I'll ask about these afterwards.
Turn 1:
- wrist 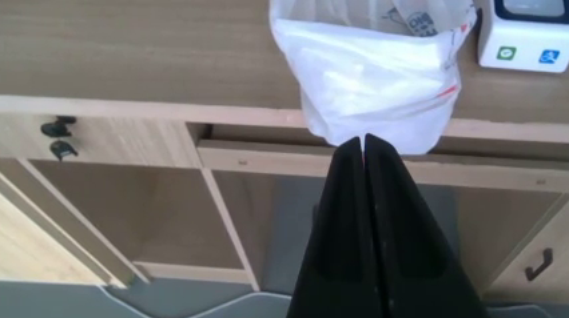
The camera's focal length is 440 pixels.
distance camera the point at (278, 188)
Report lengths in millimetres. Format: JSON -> {"answer_mm": 1180}
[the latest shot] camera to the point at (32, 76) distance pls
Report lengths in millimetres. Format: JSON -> {"answer_mm": 490}
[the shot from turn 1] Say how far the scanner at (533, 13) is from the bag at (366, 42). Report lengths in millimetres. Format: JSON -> {"answer_mm": 208}
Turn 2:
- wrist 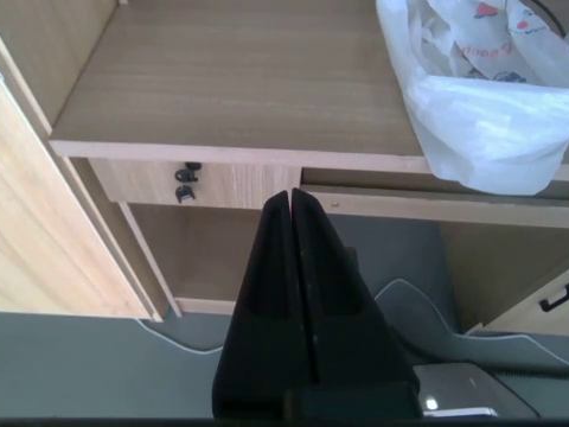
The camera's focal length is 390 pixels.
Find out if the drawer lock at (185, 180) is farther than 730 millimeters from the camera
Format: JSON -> {"answer": false}
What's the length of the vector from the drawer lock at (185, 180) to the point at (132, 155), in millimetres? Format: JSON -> {"answer_mm": 71}
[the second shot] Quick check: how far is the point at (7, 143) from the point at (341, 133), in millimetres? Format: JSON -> {"answer_mm": 403}
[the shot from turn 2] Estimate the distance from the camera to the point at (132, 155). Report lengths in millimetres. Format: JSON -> {"answer_mm": 457}
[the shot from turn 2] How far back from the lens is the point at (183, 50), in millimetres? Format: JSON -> {"answer_mm": 550}
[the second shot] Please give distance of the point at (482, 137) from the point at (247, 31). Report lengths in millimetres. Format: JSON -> {"answer_mm": 375}
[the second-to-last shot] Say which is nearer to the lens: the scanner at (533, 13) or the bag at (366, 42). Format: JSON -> {"answer": "bag"}
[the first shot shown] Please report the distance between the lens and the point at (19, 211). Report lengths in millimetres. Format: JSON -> {"answer_mm": 706}
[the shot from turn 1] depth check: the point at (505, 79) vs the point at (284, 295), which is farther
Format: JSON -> {"answer": "point at (284, 295)"}
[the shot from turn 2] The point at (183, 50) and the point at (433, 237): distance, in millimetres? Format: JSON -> {"answer_mm": 945}
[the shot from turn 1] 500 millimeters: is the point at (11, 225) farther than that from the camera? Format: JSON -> {"answer": true}
